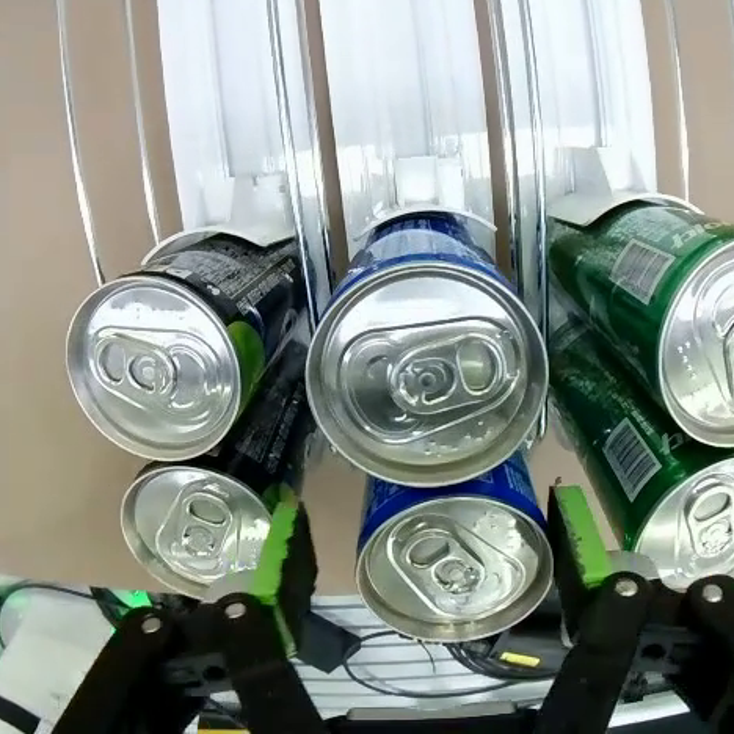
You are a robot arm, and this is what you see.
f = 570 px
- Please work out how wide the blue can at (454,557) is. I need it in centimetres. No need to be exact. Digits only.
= 5
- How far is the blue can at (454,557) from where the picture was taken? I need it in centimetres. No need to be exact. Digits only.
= 14
